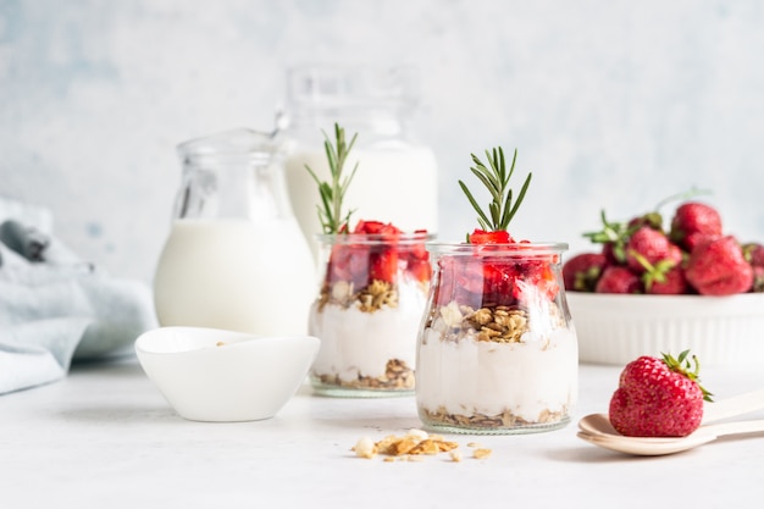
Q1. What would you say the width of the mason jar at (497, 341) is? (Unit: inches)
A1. The estimated width of the mason jar at (497, 341) is 3.0 inches.

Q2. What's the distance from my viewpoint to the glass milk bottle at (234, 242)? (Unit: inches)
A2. The glass milk bottle at (234, 242) appears at a camera distance of 40.4 inches.

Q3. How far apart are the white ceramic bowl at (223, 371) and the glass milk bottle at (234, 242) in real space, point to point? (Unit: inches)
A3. The 3D distance between the white ceramic bowl at (223, 371) and the glass milk bottle at (234, 242) comes to 7.2 inches.

